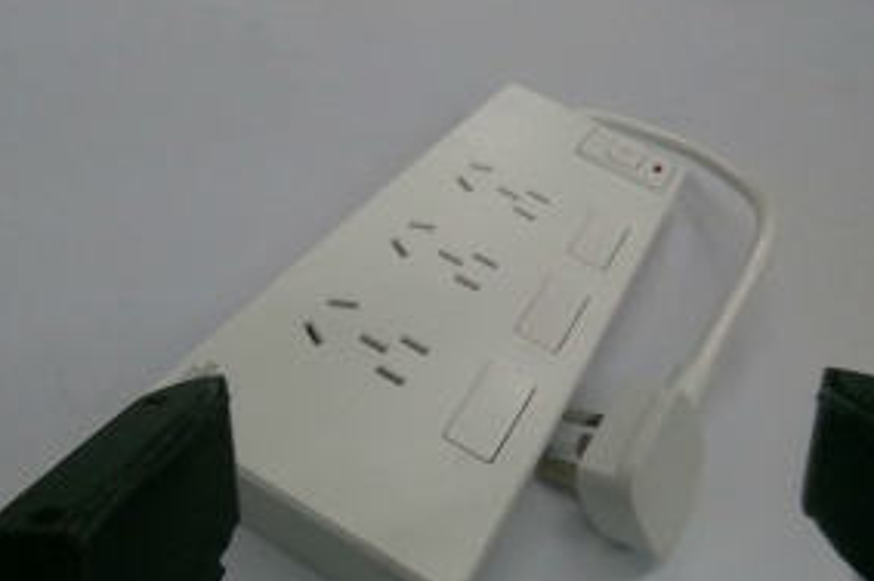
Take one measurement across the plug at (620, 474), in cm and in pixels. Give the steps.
True size ≈ 4.0 cm
Endpoints: (594, 528), (665, 387)
Size in the image = √((665 - 594)² + (528 - 387)²) = 158 px
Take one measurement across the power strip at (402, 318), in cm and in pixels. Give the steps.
True size ≈ 8.4 cm
Endpoints: (299, 263), (563, 404)
Size in the image = √((563 - 299)² + (404 - 263)²) = 299 px
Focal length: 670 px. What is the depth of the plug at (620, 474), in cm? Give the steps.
Distance = focal length × true size / size in the image = 670 × 4.0 / 158 = 17.0 cm
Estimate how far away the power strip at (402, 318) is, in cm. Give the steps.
Distance = focal length × true size / size in the image = 670 × 8.4 / 299 = 18.8 cm
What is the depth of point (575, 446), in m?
0.19
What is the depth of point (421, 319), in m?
0.19
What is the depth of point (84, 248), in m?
0.21
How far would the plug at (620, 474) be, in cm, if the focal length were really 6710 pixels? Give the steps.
Distance = focal length × true size / size in the image = 6710 × 4.0 / 158 = 169.9 cm
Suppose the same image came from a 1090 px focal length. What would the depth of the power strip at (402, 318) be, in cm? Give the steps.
Distance = focal length × true size / size in the image = 1090 × 8.4 / 299 = 30.6 cm
